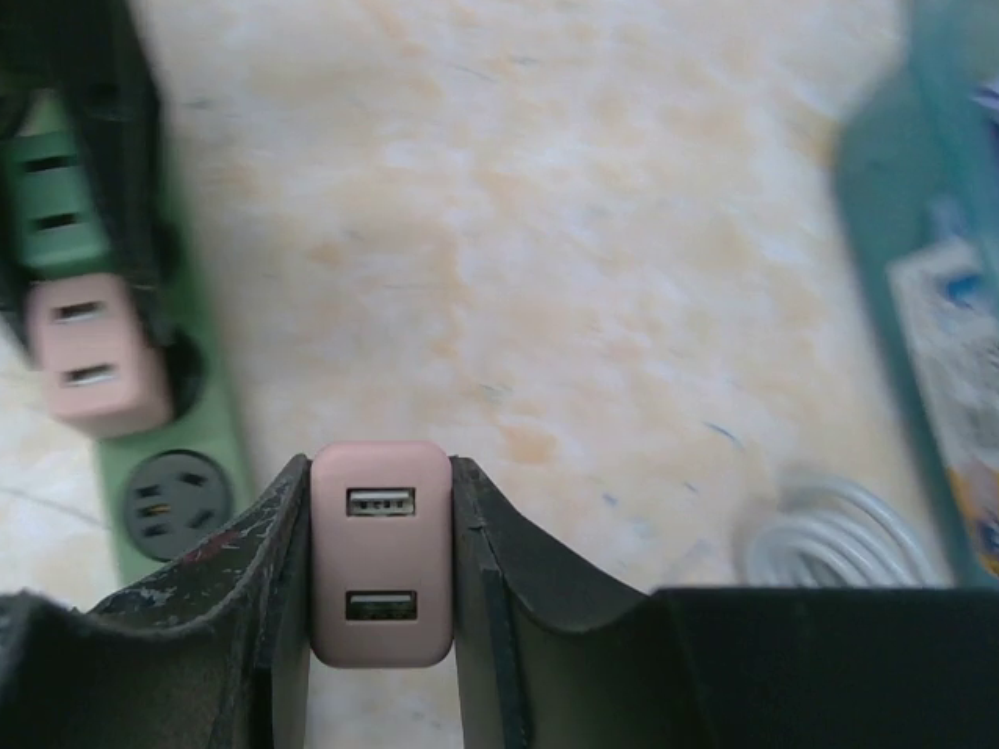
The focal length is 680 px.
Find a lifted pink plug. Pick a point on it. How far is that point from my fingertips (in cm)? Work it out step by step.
Where the fingertips would meet: pixel (391, 471), depth ≈ 14.9 cm
Lifted pink plug: pixel (379, 552), depth ≈ 11.9 cm
Ahead = object depth - fingertip depth = 11.9 - 14.9 = -3.0 cm
Right of the fingertips ≈ -0.1 cm
Down from the fingertips ≈ 1.0 cm
Straight-line distance = sqrt(ahead^2 + right^2 + down^2) = sqrt((-3.0)^2 + (-0.1)^2 + 1.0^2) = 3.2 cm
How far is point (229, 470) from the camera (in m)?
0.23
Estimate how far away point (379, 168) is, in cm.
28.5
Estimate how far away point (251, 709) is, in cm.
8.0
